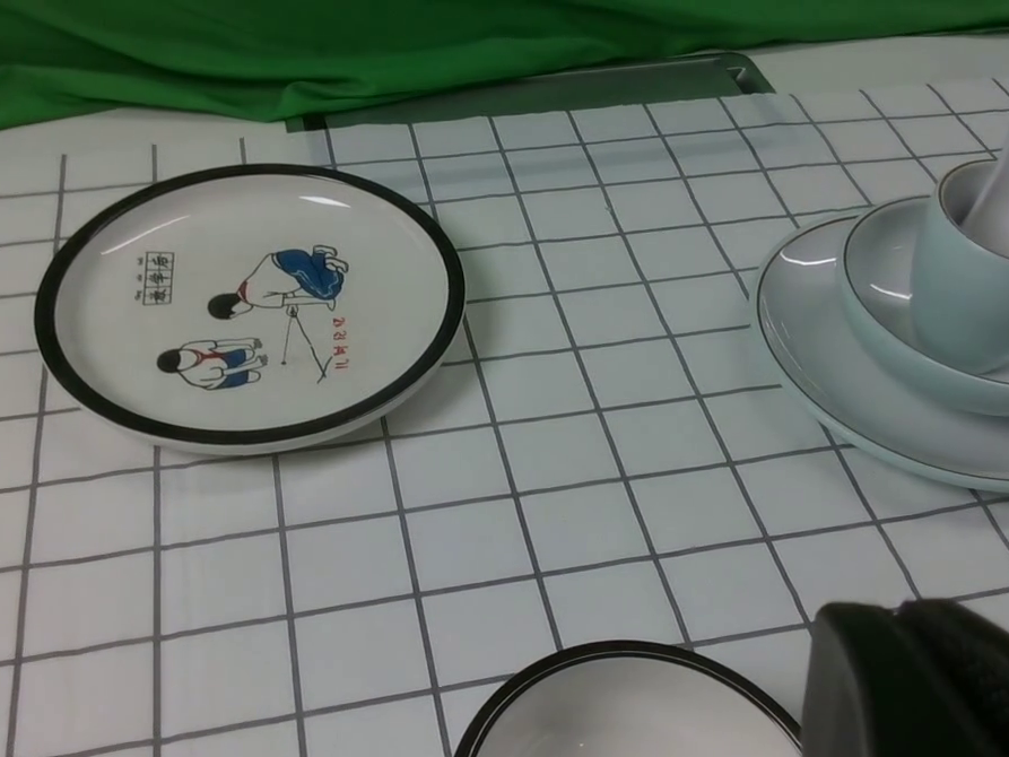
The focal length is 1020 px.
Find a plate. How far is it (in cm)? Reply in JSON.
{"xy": [252, 297], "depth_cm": 48.2}
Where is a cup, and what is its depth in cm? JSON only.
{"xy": [990, 297], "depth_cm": 41.1}
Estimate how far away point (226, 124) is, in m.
0.584
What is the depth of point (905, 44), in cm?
68.5
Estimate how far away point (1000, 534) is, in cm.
42.0
